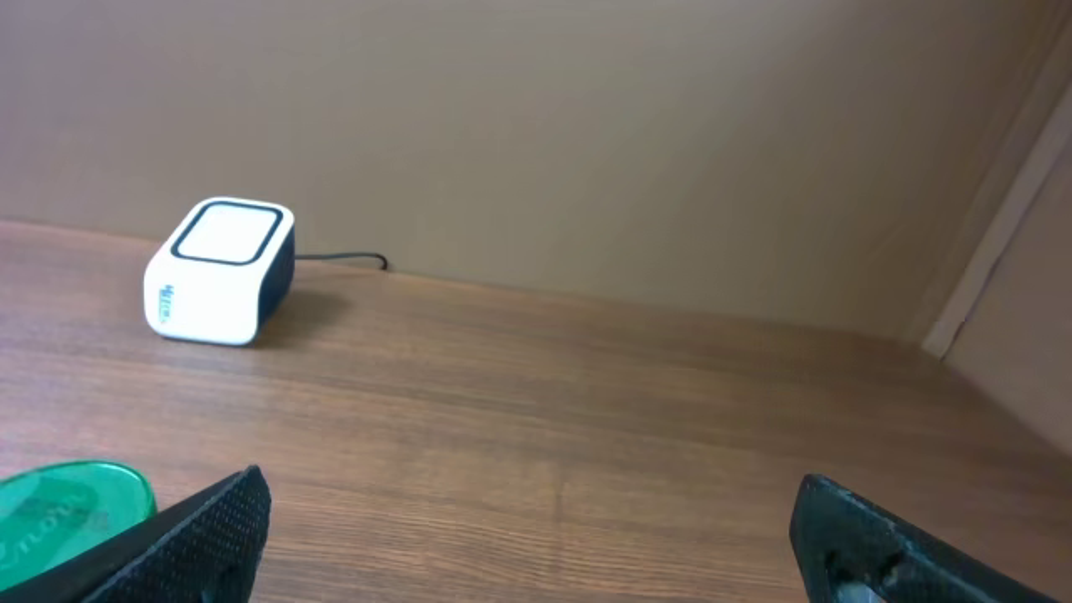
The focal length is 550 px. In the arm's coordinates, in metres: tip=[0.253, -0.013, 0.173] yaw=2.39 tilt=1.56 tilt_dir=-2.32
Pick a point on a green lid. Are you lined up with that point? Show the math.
Green lid: at (72, 503)
Where the gripper would land if it went straight down: below the image
Gap right in the image: about -0.157 m
Gap up in the image: about 0.075 m
Image right, in the arm's axes = (cos(yaw), sin(yaw)) = (cos(2.39), sin(2.39)) = (-0.731, 0.683)
Image up, in the arm's axes = (-sin(yaw), cos(yaw)) = (-0.683, -0.731)
Move = gap right * image right + gap up * image up = -0.157 * (-0.731, 0.683) + 0.075 * (-0.683, -0.731) = (0.064, -0.162) m
New position = tip + move = (0.253, -0.013) + (0.064, -0.162) = (0.317, -0.175) m
Length of the move = sqrt(0.064^2 + (-0.162)^2) = 0.174 m
Lined up (within 0.02 m)? 0.174 >= 0.02, so no
